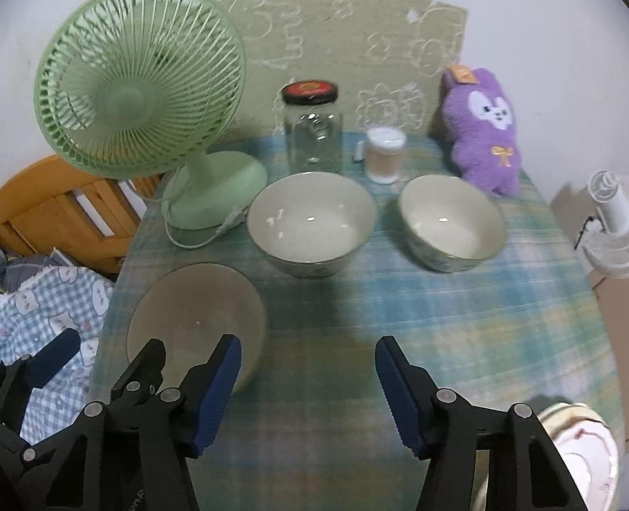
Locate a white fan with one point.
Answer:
[619, 224]

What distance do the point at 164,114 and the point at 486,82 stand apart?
464 mm

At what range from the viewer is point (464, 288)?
28.5 centimetres

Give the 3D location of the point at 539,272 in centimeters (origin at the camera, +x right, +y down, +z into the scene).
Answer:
(31.3, 1.8, 28.9)

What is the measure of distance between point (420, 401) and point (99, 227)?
2.693ft

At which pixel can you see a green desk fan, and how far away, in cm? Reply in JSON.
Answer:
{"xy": [144, 102], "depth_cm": 17.3}

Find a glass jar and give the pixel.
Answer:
(313,127)

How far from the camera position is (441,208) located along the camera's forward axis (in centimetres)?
30.2

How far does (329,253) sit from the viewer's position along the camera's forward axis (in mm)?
298

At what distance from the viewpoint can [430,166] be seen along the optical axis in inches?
16.60

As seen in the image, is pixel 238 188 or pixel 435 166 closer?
pixel 238 188

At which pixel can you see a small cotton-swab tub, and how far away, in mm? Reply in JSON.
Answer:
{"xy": [384, 154], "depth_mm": 354}

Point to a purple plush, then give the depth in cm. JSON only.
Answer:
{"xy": [485, 129], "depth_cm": 32.7}

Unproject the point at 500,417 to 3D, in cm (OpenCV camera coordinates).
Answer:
(5.8, 4.9, 6.0)

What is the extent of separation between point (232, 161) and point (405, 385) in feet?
1.372

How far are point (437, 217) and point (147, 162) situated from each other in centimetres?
32.3

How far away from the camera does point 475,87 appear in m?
0.322

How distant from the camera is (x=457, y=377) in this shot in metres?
0.225

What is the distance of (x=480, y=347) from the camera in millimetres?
241

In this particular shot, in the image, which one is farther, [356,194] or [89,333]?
[89,333]

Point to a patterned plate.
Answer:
[583,461]

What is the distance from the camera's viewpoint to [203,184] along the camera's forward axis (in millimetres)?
375
